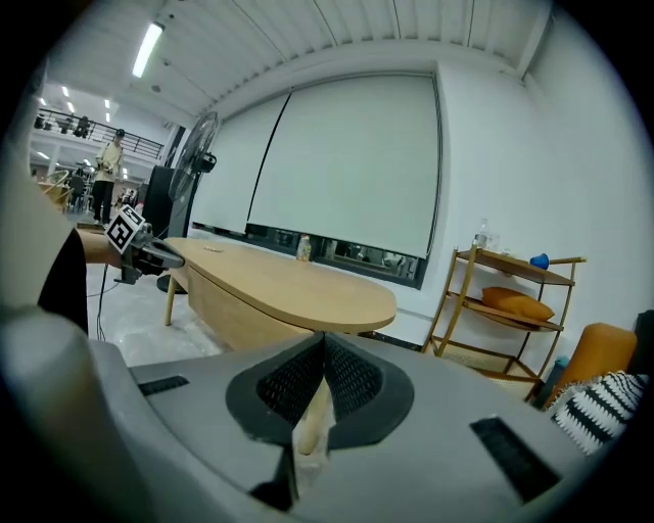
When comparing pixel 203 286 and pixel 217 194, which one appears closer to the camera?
pixel 203 286

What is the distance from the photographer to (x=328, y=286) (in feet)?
1.309

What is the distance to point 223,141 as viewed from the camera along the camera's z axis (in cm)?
193.1

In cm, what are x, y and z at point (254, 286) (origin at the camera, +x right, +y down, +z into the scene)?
(-13.8, 5.1, 27.3)

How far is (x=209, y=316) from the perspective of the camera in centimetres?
28.4

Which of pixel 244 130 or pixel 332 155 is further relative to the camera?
pixel 244 130

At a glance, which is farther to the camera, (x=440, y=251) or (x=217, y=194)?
(x=217, y=194)

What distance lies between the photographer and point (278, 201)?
1418 millimetres

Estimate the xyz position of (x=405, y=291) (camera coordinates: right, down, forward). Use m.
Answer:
(0.501, 0.209, 0.930)

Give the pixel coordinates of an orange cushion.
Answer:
(515, 304)

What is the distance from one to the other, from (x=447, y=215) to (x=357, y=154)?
85.4cm

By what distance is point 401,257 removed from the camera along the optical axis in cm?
113.7

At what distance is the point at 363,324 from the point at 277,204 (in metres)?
1.466

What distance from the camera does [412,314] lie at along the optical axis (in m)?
0.810

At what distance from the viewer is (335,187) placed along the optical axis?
1.201 metres

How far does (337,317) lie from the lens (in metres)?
0.226

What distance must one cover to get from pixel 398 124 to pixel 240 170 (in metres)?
1.842

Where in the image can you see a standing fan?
(199,144)

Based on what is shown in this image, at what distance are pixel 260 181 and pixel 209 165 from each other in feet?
2.059
